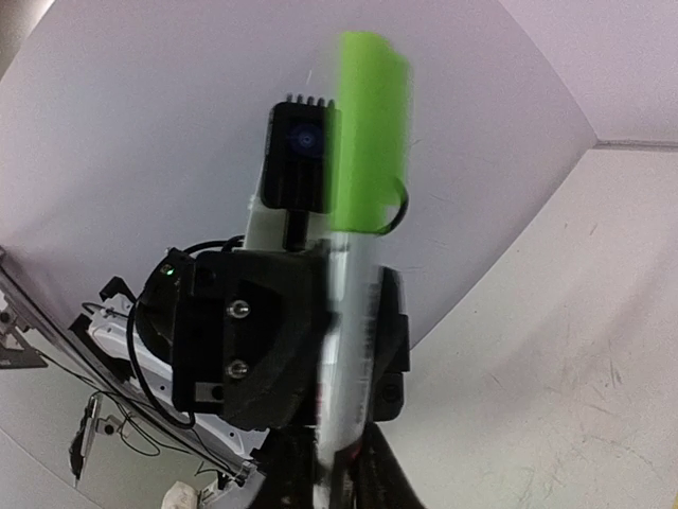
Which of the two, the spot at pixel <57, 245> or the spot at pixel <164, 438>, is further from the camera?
Of the spot at pixel <57, 245> and the spot at pixel <164, 438>, the more remote from the camera is the spot at pixel <164, 438>.

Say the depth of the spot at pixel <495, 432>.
Measured from the camera, the spot at pixel <495, 432> is 37 cm away.

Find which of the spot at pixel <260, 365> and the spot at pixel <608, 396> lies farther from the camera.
Of the spot at pixel <260, 365> and the spot at pixel <608, 396>, the more distant from the viewpoint is the spot at pixel <608, 396>.

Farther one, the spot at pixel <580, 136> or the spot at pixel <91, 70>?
Between the spot at pixel <580, 136> and the spot at pixel <91, 70>, the greater distance from the camera belongs to the spot at pixel <580, 136>.

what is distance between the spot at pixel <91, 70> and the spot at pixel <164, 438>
The 3D distance between the spot at pixel <91, 70> and the spot at pixel <164, 438> comes to 76 cm.

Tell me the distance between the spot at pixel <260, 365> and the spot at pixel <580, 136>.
distance from the spot at pixel <260, 365> to the spot at pixel <580, 136> is roughly 77 cm

